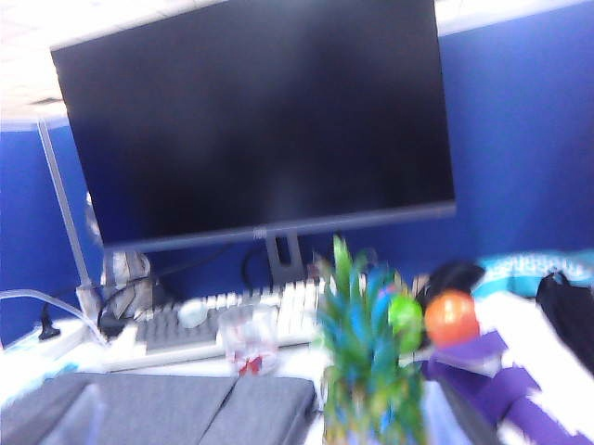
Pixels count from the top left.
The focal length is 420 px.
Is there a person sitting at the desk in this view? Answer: No, nobody can be seen at the desk.
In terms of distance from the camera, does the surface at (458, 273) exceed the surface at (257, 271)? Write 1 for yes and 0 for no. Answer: 0
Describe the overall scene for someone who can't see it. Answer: A desk with a large dark monitor stands in front of blue partition walls. A pale keyboard, a clear container and dark grey flat items are on the desk, along with a spiky green and blue object near the front. Beside that are round green and orange items and some purple material.
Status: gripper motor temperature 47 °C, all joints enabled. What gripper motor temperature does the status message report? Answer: The status message reports a gripper motor temperature of 47 °C.
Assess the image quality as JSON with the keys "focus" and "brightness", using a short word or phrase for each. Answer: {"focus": "blurry", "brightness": "bright, washed out in places"}
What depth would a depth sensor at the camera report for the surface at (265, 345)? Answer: 0.586 meters.
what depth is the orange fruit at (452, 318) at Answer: 0.530 meters.
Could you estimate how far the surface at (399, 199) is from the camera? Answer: 0.629 meters.
